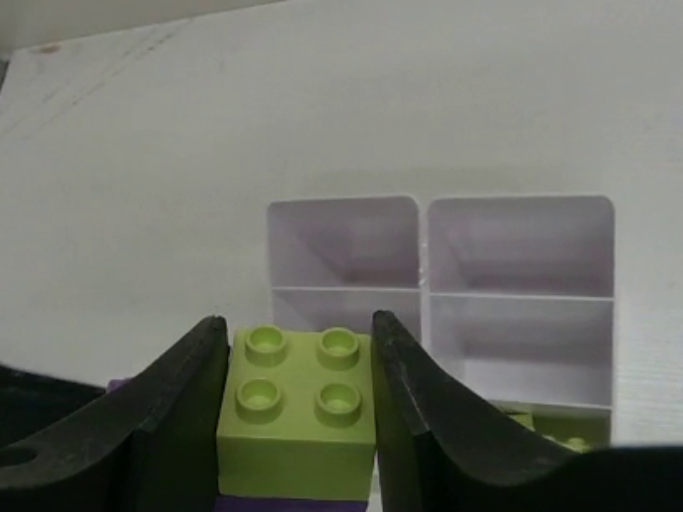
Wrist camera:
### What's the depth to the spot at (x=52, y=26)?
Approximately 68.9 centimetres.

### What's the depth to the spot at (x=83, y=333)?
Approximately 57.8 centimetres.

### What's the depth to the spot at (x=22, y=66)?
Approximately 72.8 centimetres.

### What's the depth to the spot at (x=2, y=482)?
Approximately 6.0 centimetres.

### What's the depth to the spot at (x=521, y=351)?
Approximately 44.1 centimetres.

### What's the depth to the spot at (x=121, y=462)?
Approximately 7.3 centimetres.

